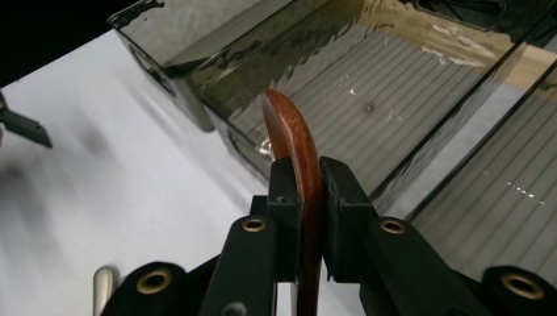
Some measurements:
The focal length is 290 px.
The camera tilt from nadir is 34 degrees.
